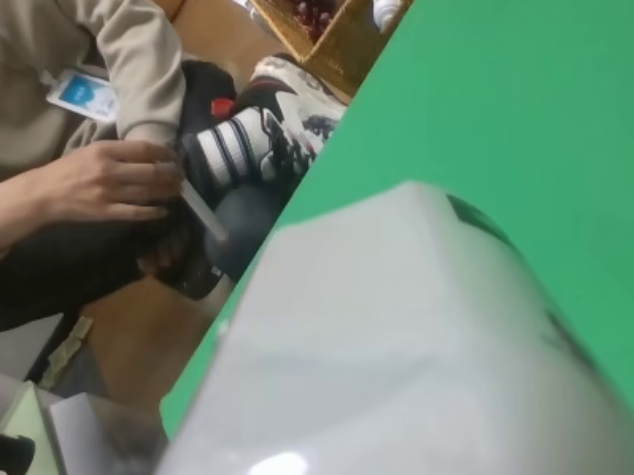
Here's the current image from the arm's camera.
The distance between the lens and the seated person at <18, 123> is 1164 mm.
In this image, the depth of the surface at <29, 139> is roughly 1169 mm.
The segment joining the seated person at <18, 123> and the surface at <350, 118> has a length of 563 mm.
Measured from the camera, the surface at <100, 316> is 2496 mm away.
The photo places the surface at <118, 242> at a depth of 1181 mm.
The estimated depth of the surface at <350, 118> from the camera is 742 mm.
